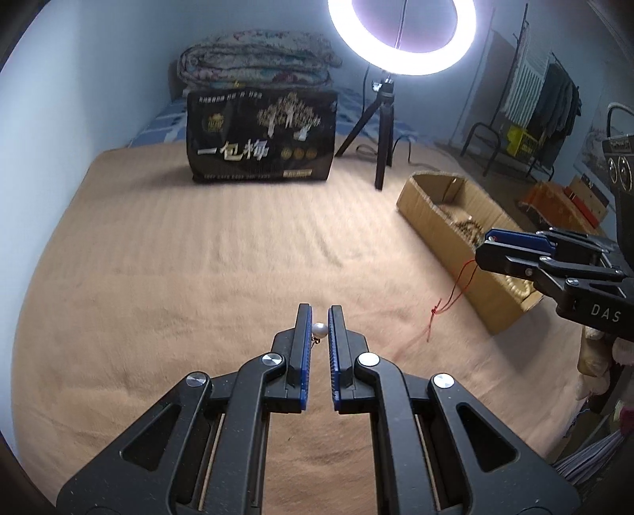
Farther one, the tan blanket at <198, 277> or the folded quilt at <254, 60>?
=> The folded quilt
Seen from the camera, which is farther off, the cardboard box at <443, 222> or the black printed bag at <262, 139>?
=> The black printed bag
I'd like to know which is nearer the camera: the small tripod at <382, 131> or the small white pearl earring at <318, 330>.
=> The small white pearl earring
